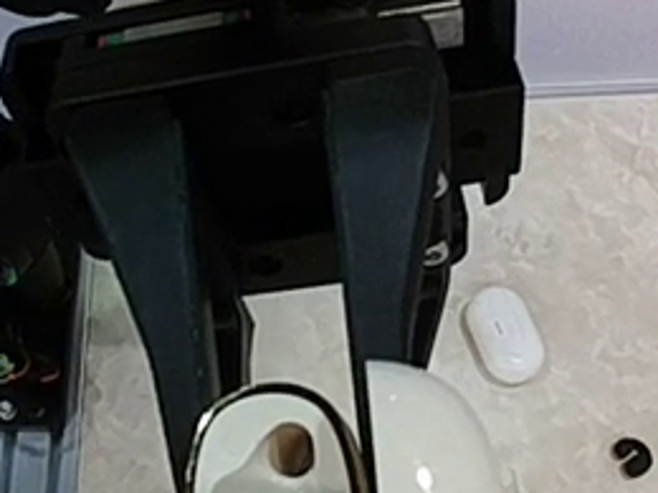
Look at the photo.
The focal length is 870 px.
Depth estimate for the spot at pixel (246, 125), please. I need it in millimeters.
155
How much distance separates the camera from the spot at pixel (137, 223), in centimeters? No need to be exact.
14
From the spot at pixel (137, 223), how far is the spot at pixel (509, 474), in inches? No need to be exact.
17
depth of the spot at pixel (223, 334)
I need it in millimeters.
161
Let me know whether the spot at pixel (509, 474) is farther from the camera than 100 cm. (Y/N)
N
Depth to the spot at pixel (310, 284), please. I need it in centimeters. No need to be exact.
19
